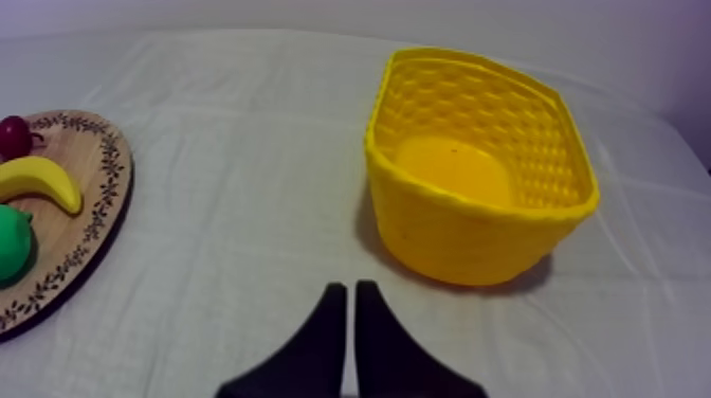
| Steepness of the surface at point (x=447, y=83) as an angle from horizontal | 86° |
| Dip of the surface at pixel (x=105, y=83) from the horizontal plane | 0° |
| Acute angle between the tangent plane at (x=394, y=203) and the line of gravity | 10° |
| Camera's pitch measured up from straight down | 44° |
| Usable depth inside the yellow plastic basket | 0.100 m |
